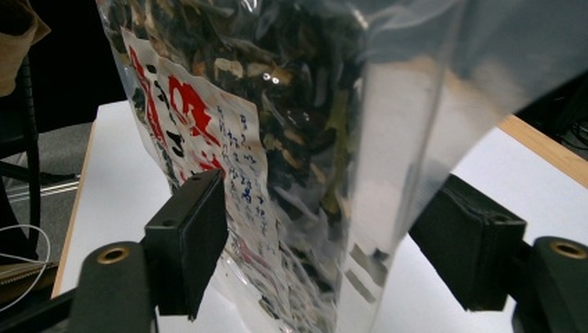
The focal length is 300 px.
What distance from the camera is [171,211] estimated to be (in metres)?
0.073

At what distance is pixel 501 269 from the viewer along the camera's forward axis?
0.223ft

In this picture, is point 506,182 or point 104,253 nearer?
point 104,253

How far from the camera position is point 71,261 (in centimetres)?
26.3

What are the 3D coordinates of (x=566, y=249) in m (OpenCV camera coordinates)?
(0.056, 0.017, 0.061)

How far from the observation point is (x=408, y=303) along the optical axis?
0.754ft

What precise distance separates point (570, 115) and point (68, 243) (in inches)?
71.01

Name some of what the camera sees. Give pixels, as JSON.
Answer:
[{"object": "bag", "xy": [290, 139]}]

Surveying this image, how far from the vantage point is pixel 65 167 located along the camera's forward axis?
4.334ft

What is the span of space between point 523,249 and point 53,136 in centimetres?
188.5

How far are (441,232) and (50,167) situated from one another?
1664 millimetres

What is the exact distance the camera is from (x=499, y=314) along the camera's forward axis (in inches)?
8.80

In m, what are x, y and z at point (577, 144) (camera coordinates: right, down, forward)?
(1.299, -0.099, 1.371)

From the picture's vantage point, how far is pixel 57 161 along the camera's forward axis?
1345mm

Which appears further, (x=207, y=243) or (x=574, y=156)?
(x=574, y=156)

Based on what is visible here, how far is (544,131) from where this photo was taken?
136.6 cm

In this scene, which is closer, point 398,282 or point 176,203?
point 176,203

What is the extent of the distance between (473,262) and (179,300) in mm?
68
